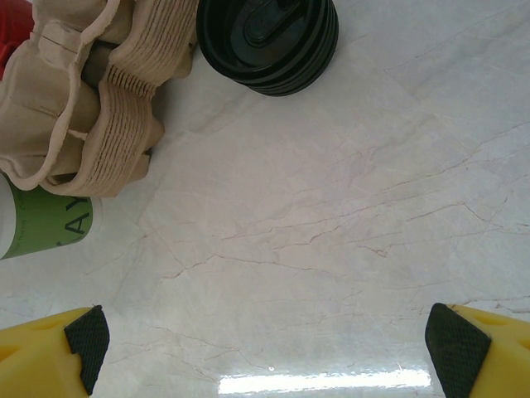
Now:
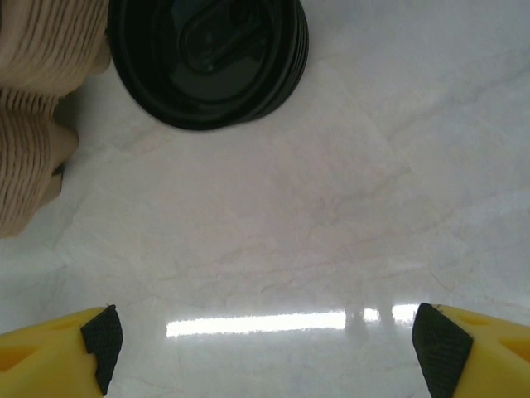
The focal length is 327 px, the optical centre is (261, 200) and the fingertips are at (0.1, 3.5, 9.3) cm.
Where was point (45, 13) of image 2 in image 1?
[158, 16]
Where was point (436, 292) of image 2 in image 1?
[475, 225]
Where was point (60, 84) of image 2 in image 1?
[159, 73]
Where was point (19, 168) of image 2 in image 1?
[127, 130]
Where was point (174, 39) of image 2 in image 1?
[240, 25]
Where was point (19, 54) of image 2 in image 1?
[139, 43]
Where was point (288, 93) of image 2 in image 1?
[323, 64]
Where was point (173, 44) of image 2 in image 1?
[238, 31]
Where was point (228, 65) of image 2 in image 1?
[277, 37]
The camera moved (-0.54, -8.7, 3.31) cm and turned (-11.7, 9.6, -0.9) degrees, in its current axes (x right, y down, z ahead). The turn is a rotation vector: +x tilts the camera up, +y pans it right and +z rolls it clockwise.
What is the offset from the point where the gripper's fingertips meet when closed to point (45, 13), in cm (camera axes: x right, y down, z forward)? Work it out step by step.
Same point in image 1: (158, 16)
Lens distortion: small
Without the rotation = (158, 16) rotated by (11.7, -9.6, 0.9) degrees = (74, -108)
Disparity in y = -108 - 13 = -121 px
Pixels from centre = -108 - 200 = -308 px
Depth = (focal length * move down - pixels from centre * move ahead) / disparity = (327 * (-8.7) - (-308) * 3.31) / (-121) = (-2844.9 - (-1019.48)) / (-121) = -1825.42 / (-121) = 15.1 cm
Right of the camera: about -10.1 cm
Down from the camera: about -8.8 cm
Offset = (right, down, depth) - fingertips = (-10.1, -8.8, 15.1) - (0.1, 3.5, 9.3) = (-10.2, -12.3, 5.8) cm
Between the fingers? no
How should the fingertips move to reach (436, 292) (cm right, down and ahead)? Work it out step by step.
Same point in image 1: (475, 225)
Lens distortion: small
Without the rotation = (475, 225) rotated by (11.7, -9.6, 0.9) degrees = (405, 161)
Disparity in y = 161 - 292 = -131 px
Pixels from centre = 161 - 200 = -39 px
Depth = (focal length * move down - pixels from centre * move ahead) / disparity = (327 * (-8.7) - (-39) * 3.31) / (-131) = (-2844.9 - (-129.09)) / (-131) = -2715.81 / (-131) = 20.7 cm
Right of the camera: about 11.3 cm
Down from the camera: about 5.9 cm
Offset = (right, down, depth) - fingertips = (11.3, 5.9, 20.7) - (0.1, 3.5, 9.3) = (11.2, 2.4, 11.4) cm
Between the fingers? no
